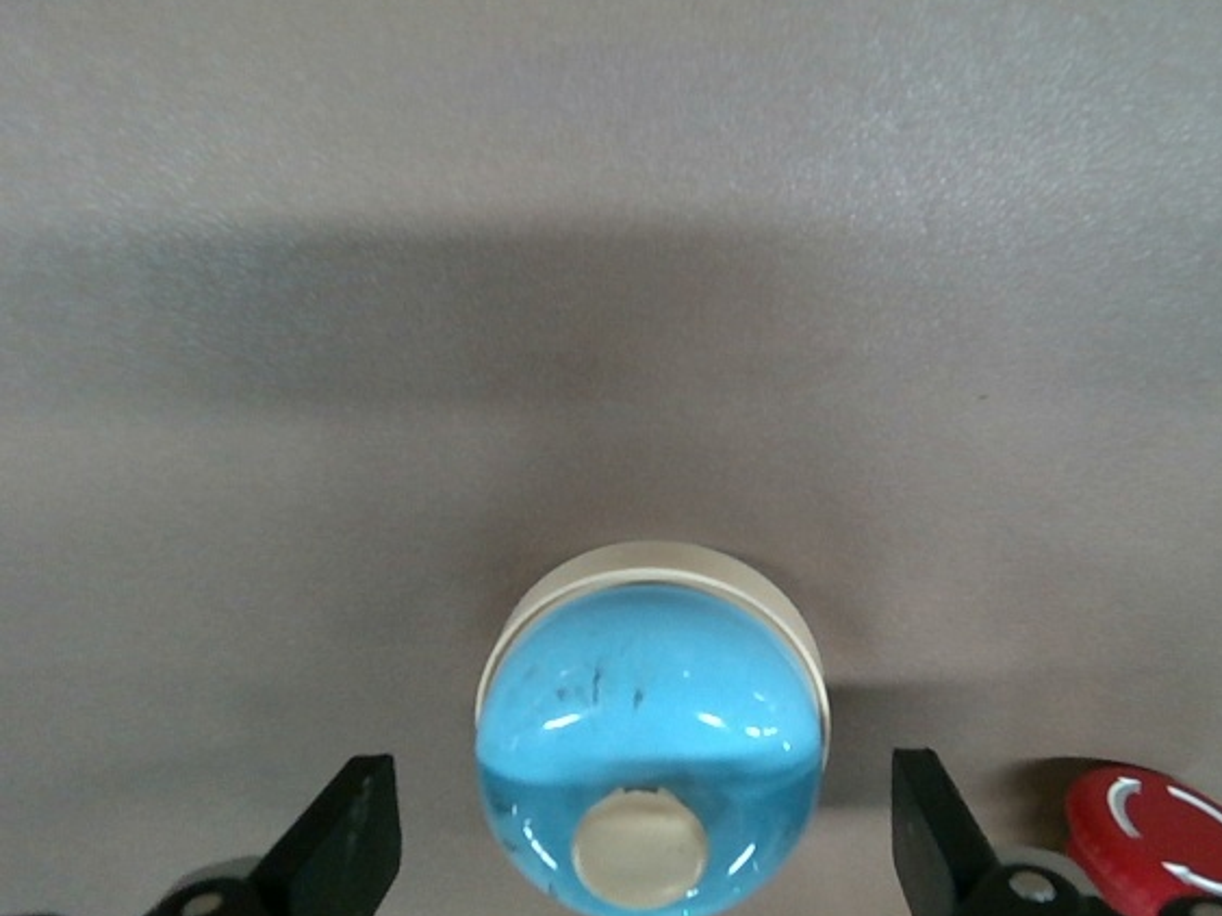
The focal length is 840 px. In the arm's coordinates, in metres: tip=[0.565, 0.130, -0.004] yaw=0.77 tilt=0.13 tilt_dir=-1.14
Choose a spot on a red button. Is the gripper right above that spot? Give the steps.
Red button: pixel (1173, 836)
Where the gripper would land: (644, 767)
Error right in the picture ≈ 0.093 m
Error up in the picture ≈ -0.003 m
Picture right, in the arm's axes = (cos(yaw), sin(yaw)) = (cos(0.77), sin(0.77)) = (0.718, 0.696)
Picture up, in the arm's axes = (-sin(yaw), cos(yaw)) = (-0.696, 0.718)
Move = error right * picture right + error up * picture up = 0.093 * (0.718, 0.696) + (-0.003) * (-0.696, 0.718) = (0.069, 0.063) m
Goal = tip + move = (0.565, 0.130) + (0.069, 0.063) = (0.634, 0.193) m
Distance to move = sqrt(0.069^2 + 0.063^2) = 0.093 m
Lined up (within 0.02 m)? 0.093 >= 0.02, so no
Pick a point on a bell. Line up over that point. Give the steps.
Bell: pixel (647, 752)
Where the gripper would land: (644, 767)
Error right in the picture ≈ 0.004 m
Error up in the picture ≈ 0.026 m
Picture right, in the arm's axes = (cos(yaw), sin(yaw)) = (cos(0.77), sin(0.77)) = (0.718, 0.696)
Picture up, in the arm's axes = (-sin(yaw), cos(yaw)) = (-0.696, 0.718)
Move = error right * picture right + error up * picture up = 0.004 * (0.718, 0.696) + 0.026 * (-0.696, 0.718) = (-0.015, 0.021) m
Goal = tip + move = (0.565, 0.130) + (-0.015, 0.021) = (0.550, 0.151) m
Distance to move = sqrt((-0.015)^2 + 0.021^2) = 0.026 m
Lined up already (within 0.02 m)? 0.026 >= 0.02, so no
